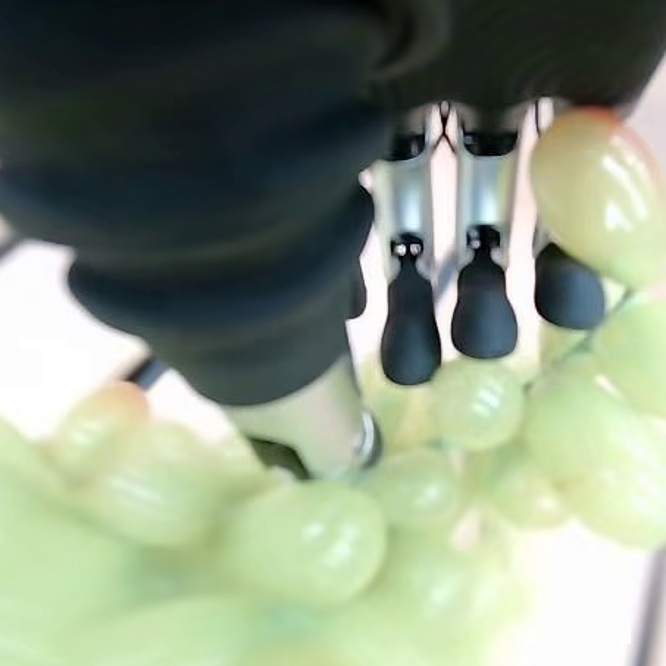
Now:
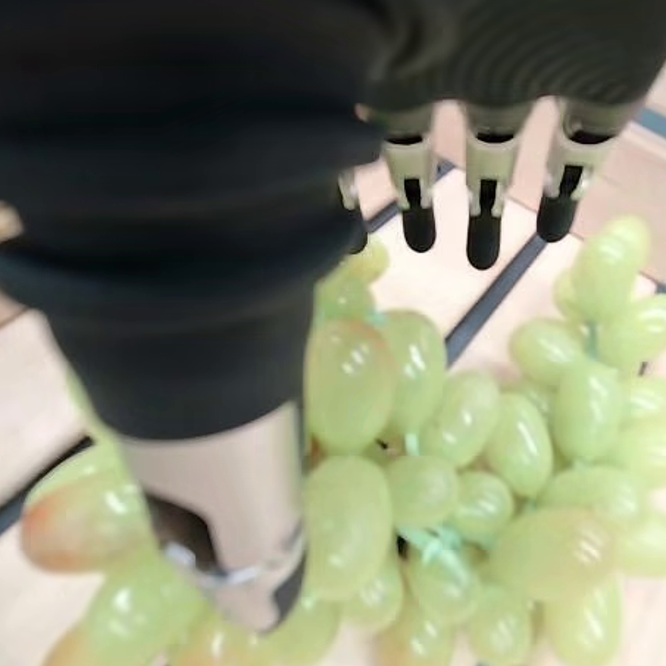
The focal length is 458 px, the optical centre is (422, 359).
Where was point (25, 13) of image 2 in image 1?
on the gripper
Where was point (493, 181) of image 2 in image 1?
on the gripper
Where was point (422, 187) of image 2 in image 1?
on the gripper
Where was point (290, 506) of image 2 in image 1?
on the gripper
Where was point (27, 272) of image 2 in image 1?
on the gripper
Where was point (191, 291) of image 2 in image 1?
on the gripper
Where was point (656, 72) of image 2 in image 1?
on the gripper
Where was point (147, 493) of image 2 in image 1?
on the gripper
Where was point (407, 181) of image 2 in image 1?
on the gripper
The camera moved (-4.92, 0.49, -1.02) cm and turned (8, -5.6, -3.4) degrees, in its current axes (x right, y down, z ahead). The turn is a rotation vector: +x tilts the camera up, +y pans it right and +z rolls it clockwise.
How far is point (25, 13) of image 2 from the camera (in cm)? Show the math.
Match in image 1: it moves with the camera, so can't triangulate
Depth ≈ 3.3 cm
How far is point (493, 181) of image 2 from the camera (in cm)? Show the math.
Match in image 1: it moves with the camera, so can't triangulate
Depth ≈ 13.8 cm
